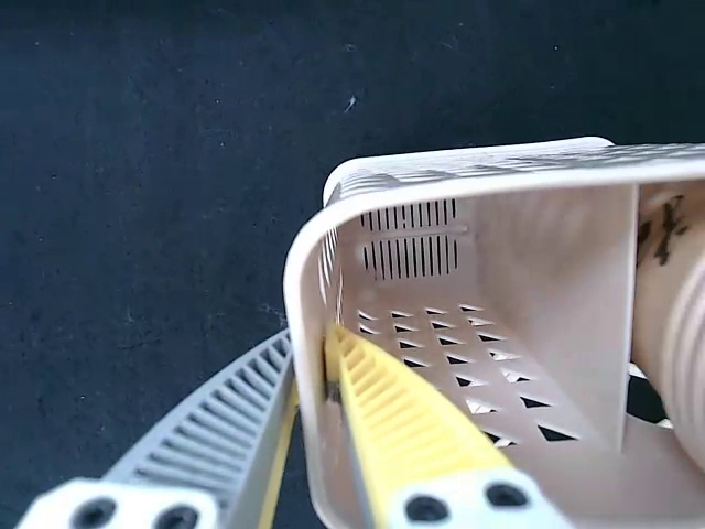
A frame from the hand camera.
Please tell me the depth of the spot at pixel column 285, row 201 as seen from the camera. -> 24.8 cm
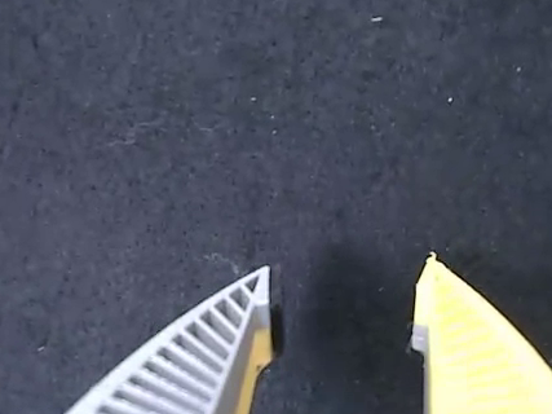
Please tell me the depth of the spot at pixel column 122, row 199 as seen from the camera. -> 14.4 cm
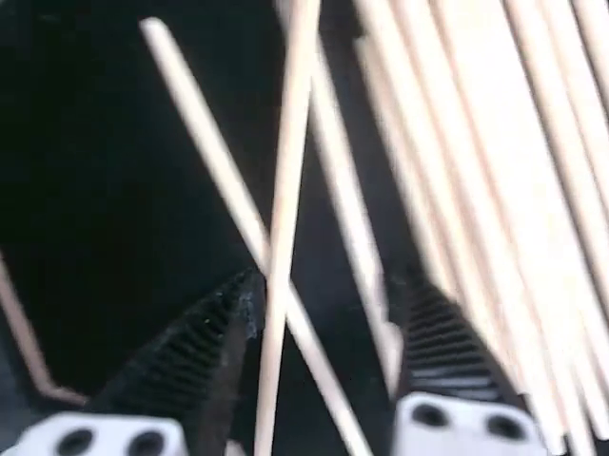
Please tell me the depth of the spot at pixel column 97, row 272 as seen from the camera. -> 12.2 cm
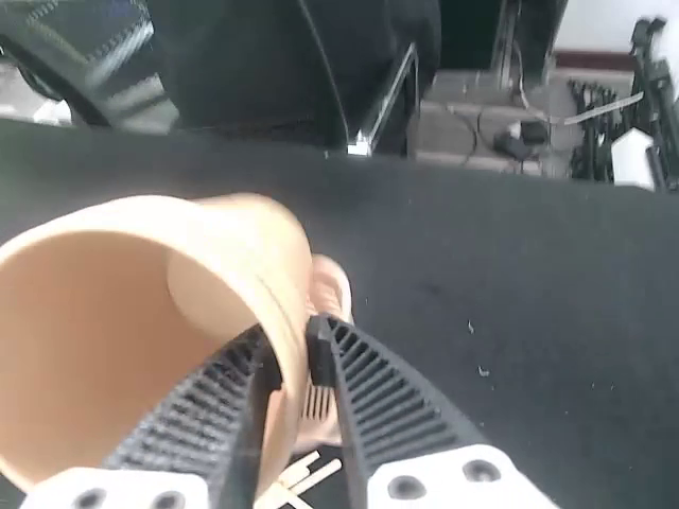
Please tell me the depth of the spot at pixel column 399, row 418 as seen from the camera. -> 9.2 cm
